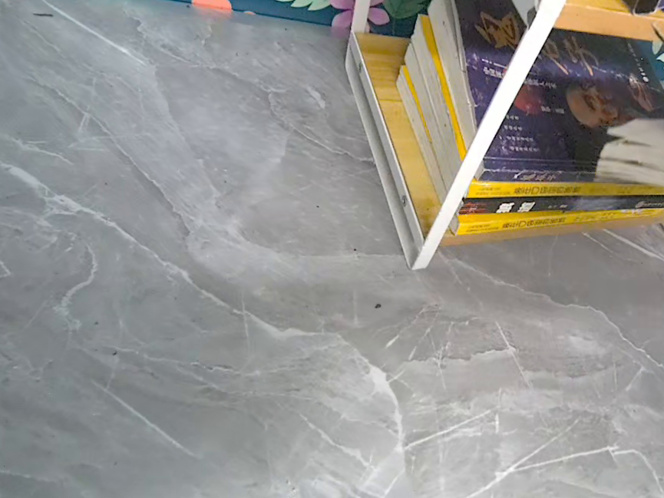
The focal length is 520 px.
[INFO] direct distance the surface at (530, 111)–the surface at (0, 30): 371 millimetres
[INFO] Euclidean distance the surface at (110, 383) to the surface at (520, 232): 267 millimetres
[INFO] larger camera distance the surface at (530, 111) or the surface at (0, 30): The surface at (0, 30)
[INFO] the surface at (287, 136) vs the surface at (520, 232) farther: The surface at (287, 136)
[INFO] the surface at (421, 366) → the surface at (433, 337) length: 23 millimetres
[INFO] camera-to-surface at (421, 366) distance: 336 millimetres
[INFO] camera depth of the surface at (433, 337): 348 millimetres
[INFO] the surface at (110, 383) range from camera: 309 millimetres
